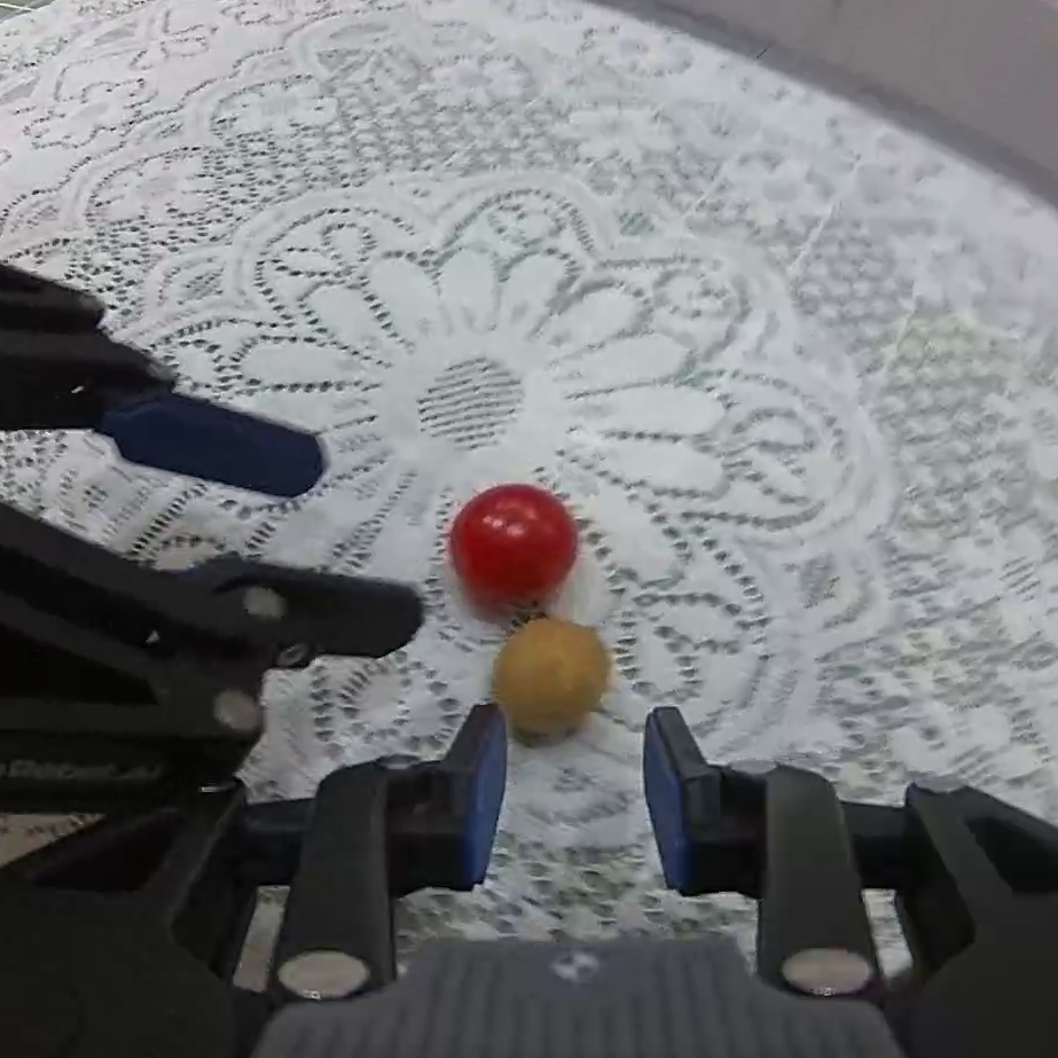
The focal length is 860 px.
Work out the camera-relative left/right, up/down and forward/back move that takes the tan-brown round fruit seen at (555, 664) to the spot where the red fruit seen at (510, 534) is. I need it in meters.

0.011m left, 0.028m up, 0.016m forward

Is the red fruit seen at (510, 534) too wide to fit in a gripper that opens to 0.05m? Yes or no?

no

